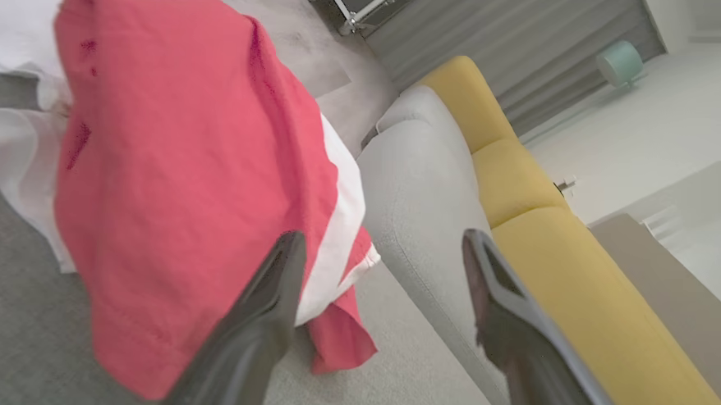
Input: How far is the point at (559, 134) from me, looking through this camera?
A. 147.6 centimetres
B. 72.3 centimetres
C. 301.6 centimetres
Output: C.
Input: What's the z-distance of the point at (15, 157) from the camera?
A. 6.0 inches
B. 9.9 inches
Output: A.
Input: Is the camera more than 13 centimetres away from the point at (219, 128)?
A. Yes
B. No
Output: A.
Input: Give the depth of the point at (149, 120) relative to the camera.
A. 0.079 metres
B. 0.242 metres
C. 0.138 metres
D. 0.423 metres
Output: C.
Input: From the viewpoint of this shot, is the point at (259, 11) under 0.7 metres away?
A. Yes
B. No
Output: B.
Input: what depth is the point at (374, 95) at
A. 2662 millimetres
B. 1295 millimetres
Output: A.
